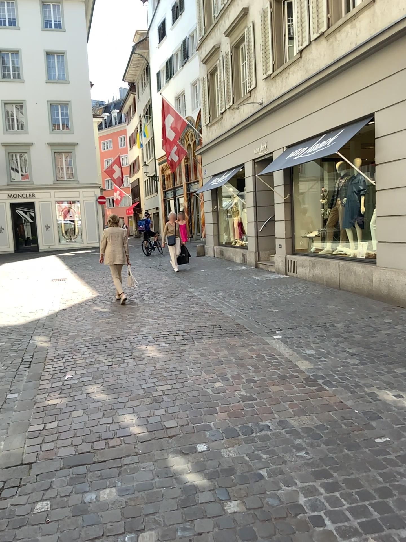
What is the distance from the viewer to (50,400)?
3.88 metres

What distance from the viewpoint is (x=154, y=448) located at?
2979mm

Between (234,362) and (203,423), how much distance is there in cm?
135

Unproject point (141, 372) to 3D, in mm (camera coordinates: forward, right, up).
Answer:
(4387, -604, -1002)

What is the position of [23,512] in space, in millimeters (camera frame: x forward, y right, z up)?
(2408, -963, -1294)

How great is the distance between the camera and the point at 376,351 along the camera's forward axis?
189 inches

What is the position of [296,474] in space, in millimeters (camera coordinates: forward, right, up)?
(2613, 534, -1184)

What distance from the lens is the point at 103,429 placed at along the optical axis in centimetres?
329

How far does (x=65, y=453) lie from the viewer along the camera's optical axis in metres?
3.01

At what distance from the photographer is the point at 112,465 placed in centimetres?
282

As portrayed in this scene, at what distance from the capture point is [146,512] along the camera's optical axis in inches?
92.4

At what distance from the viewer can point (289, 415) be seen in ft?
11.1

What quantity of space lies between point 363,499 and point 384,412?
45.3 inches

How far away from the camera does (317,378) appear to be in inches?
161
